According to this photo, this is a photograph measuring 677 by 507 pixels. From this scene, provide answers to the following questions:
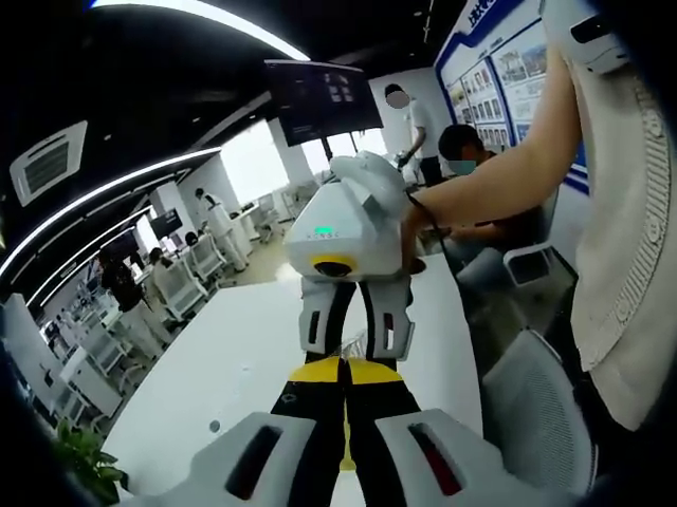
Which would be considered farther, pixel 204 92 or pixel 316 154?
pixel 316 154

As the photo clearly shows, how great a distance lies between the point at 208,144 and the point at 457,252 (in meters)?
5.82

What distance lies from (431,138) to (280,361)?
7.552 feet

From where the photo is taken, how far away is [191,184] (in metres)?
5.36

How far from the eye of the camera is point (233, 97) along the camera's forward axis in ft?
9.28

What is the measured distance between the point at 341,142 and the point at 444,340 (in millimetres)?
4721

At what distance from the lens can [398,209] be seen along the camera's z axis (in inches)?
5.22

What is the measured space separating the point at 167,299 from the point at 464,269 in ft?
8.80

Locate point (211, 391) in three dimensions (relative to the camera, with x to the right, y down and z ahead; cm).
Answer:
(-40.1, 41.9, 49.8)

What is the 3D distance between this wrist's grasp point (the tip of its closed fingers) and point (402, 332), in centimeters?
5.7

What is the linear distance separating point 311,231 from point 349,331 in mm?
519

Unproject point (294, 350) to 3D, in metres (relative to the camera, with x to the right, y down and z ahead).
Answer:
(-0.137, 0.275, 0.587)

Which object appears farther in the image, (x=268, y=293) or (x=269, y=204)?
(x=269, y=204)

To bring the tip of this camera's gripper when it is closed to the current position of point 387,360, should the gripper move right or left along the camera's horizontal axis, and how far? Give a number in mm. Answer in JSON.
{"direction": "right", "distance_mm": 37}

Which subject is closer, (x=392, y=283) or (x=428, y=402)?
(x=392, y=283)

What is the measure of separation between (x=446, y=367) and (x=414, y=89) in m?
4.82

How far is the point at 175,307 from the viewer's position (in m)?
1.89

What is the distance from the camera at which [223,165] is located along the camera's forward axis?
5002mm

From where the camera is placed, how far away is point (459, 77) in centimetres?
220.4

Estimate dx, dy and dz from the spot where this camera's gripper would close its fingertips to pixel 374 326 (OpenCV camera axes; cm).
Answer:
(2.7, 0.5, 3.6)

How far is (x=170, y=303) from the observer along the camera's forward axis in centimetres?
185.9

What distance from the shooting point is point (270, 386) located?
0.48m

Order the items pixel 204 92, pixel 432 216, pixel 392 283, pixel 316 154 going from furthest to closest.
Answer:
pixel 316 154 > pixel 204 92 > pixel 432 216 > pixel 392 283

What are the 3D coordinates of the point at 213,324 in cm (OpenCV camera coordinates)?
(-57.8, 31.8, 84.3)

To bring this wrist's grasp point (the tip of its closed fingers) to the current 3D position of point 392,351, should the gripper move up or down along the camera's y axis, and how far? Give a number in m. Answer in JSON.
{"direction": "down", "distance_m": 0.023}

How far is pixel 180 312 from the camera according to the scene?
1931 mm

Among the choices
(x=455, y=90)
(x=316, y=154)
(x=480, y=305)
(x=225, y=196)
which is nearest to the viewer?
(x=480, y=305)
